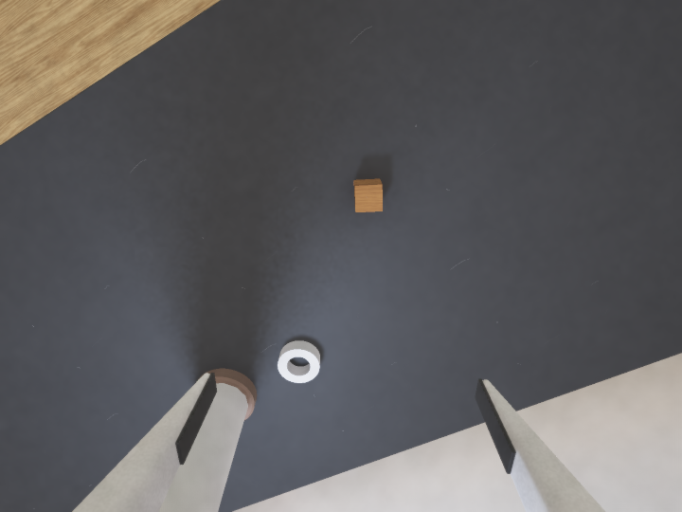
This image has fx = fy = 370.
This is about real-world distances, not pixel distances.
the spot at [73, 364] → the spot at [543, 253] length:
0.648 m
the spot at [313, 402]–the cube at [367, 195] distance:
0.327 m
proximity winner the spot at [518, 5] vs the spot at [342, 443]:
The spot at [518, 5]
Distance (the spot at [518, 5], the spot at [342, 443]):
0.603 m
